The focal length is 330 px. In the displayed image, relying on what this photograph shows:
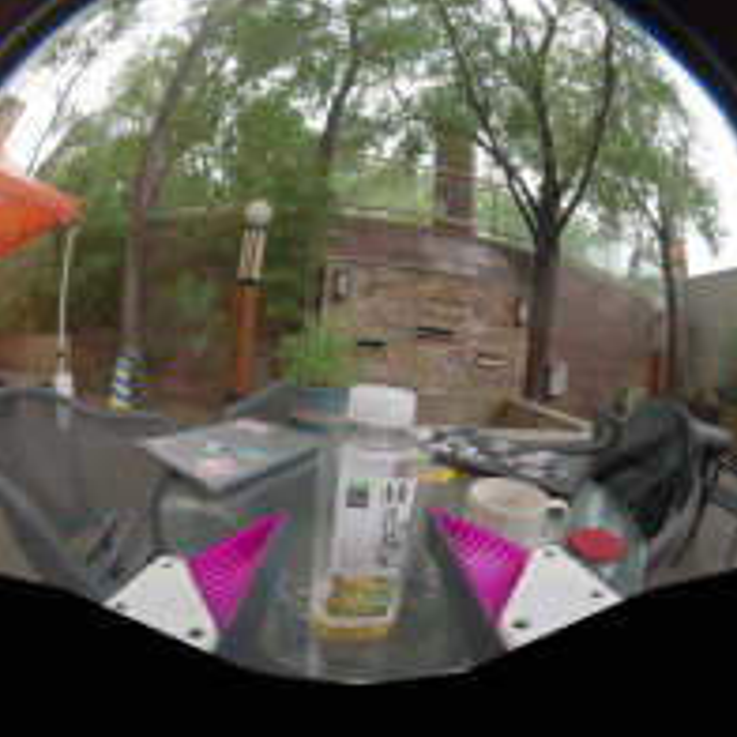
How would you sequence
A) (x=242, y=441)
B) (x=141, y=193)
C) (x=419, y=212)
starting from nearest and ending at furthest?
(x=242, y=441) → (x=141, y=193) → (x=419, y=212)

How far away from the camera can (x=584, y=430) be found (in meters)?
2.195

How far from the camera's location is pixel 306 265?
283.1 cm

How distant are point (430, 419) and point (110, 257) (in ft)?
12.715

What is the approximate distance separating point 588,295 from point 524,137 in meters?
2.294

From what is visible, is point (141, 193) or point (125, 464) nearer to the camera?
point (125, 464)

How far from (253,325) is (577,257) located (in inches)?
160.03

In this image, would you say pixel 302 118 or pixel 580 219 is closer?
pixel 302 118

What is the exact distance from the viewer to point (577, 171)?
9.433ft

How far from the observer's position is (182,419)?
2.816 metres

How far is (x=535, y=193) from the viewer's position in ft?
10.927

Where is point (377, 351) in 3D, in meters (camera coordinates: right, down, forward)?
(0.100, -0.181, 3.491)

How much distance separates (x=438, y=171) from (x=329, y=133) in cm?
135.9

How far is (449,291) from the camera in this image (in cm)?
354.9

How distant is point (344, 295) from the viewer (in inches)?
132.06

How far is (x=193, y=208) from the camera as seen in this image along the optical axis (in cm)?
262.2

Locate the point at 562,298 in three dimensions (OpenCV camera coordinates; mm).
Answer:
(2480, -918, 3615)
